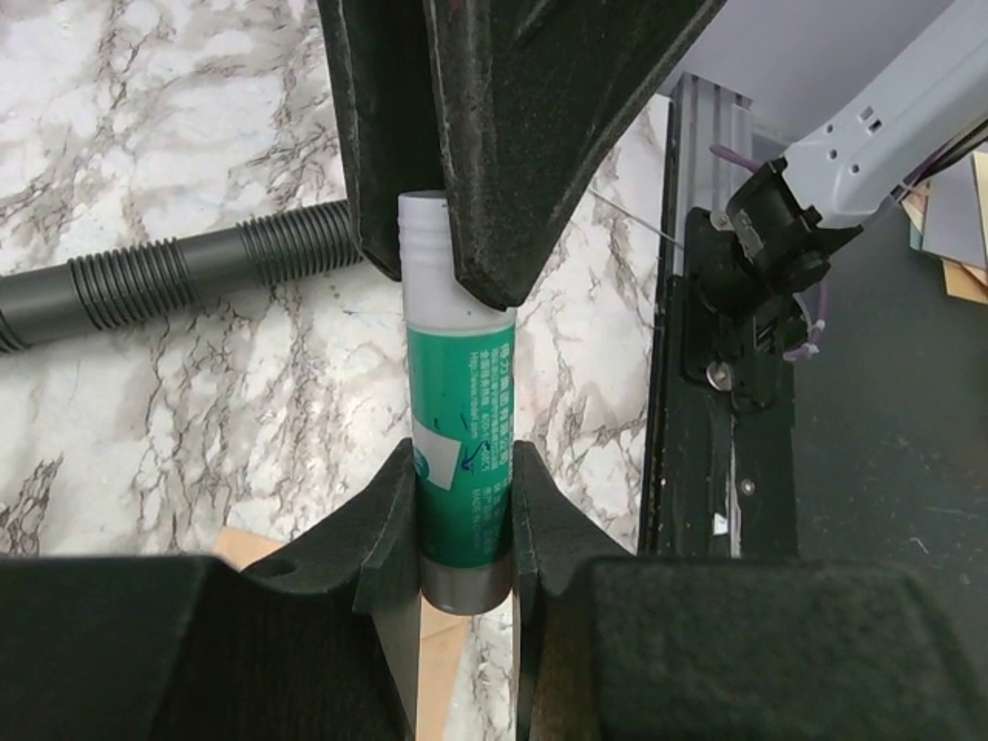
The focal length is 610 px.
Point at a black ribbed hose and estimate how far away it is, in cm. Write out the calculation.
Pixel: (115, 289)
Edge pixels: (165, 241), (180, 306)
Size in pixels = √((180 - 165)² + (306 - 241)²) = 67 px
Real size ≈ 4.1 cm
Distance from the camera = focal length · real size / size in pixels = 610 · 4.1 / 67 = 37.3 cm
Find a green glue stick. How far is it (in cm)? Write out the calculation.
Pixel: (460, 340)
Edge pixels: (411, 405), (513, 399)
Size in pixels = √((513 - 411)² + (405 - 399)²) = 102 px
Real size ≈ 1.8 cm
Distance from the camera = focal length · real size / size in pixels = 610 · 1.8 / 102 = 10.8 cm
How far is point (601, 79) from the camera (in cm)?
9.5
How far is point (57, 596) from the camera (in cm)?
3.2
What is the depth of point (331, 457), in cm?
40.3
